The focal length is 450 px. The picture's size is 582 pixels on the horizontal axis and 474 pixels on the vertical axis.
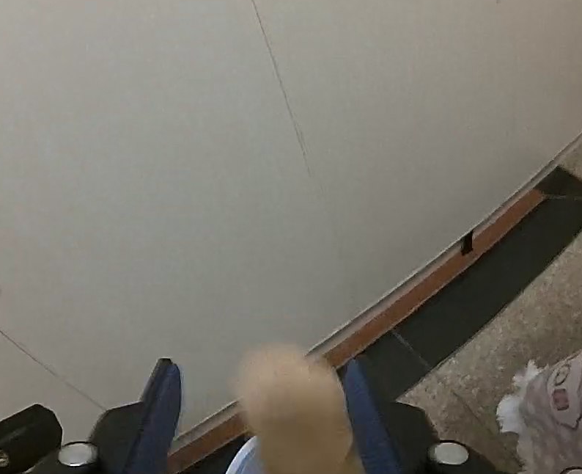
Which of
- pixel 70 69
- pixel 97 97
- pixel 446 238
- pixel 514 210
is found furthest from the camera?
pixel 514 210

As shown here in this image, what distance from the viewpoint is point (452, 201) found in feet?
2.379

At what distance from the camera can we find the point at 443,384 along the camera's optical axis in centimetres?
71.5

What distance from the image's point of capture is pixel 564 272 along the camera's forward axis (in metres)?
0.779

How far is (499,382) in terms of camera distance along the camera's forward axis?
0.686m

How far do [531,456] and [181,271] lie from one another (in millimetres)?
422

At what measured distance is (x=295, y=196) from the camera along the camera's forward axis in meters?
0.527

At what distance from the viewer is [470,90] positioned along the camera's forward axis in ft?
1.949

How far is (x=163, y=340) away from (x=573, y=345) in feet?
2.260

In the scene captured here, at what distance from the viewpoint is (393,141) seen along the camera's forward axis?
0.565 meters

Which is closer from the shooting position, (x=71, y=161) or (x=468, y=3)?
(x=71, y=161)

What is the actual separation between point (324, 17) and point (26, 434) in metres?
0.423

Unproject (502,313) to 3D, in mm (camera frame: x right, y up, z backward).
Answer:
(395, -138, -768)

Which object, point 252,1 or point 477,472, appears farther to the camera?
point 252,1

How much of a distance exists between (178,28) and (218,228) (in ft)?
0.730

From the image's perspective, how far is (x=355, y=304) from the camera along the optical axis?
29.07 inches

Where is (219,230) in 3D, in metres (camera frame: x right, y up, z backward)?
(-0.078, 0.007, -0.494)

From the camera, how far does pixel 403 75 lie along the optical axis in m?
0.511

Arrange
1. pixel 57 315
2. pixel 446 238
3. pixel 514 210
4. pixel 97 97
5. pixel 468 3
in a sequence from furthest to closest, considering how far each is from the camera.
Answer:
pixel 514 210
pixel 446 238
pixel 468 3
pixel 57 315
pixel 97 97

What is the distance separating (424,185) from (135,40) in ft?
1.533

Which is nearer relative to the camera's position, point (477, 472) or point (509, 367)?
point (477, 472)

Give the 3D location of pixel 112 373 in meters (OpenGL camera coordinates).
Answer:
(-0.226, -0.174, -0.526)

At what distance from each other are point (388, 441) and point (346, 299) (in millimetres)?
640
